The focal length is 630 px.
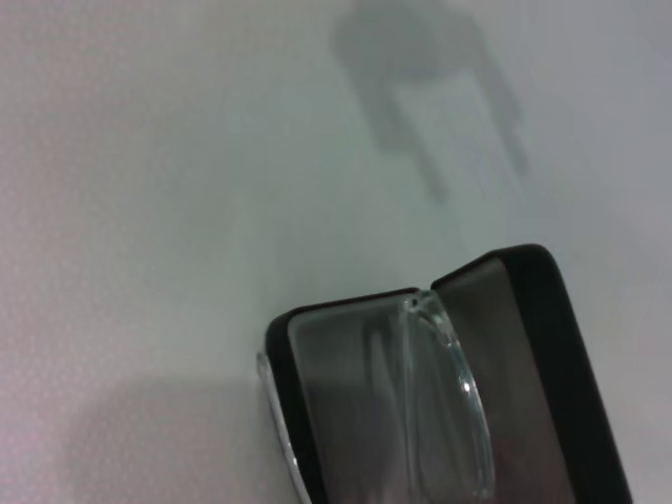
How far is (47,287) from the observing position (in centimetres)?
18.9

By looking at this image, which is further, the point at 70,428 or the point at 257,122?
the point at 257,122

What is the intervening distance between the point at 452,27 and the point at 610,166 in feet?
0.452

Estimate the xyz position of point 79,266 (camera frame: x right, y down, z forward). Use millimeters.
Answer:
(-81, 4, 196)

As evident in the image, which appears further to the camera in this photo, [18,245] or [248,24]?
[248,24]

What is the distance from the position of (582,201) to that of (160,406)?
0.271 m

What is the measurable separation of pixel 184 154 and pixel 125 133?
21mm

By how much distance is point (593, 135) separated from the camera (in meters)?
0.399

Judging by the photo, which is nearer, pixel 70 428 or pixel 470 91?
pixel 70 428

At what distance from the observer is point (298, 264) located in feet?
0.794

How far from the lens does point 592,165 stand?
1.272ft

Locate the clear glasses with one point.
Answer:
(446, 394)

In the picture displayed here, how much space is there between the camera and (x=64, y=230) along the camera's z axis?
0.646 feet

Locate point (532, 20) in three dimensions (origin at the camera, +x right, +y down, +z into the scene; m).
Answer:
(0.118, -0.145, 0.399)

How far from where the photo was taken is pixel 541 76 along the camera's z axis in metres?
0.385

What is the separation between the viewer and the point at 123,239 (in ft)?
0.677

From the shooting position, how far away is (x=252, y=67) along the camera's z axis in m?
0.258

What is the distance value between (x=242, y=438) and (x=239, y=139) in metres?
0.110
